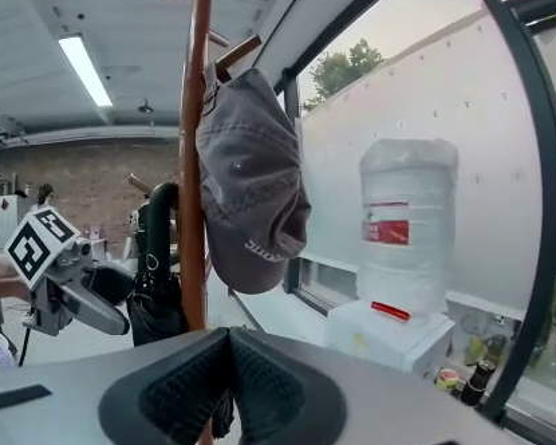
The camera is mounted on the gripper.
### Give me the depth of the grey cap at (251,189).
16.1 centimeters

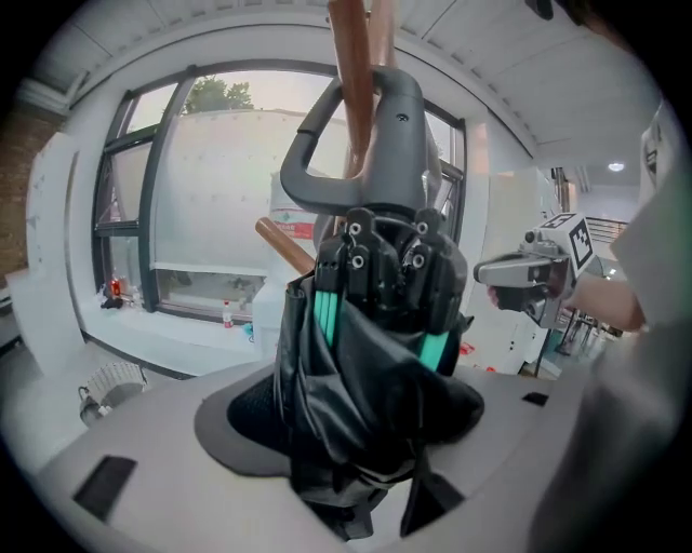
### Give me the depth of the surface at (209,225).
94.6 centimeters

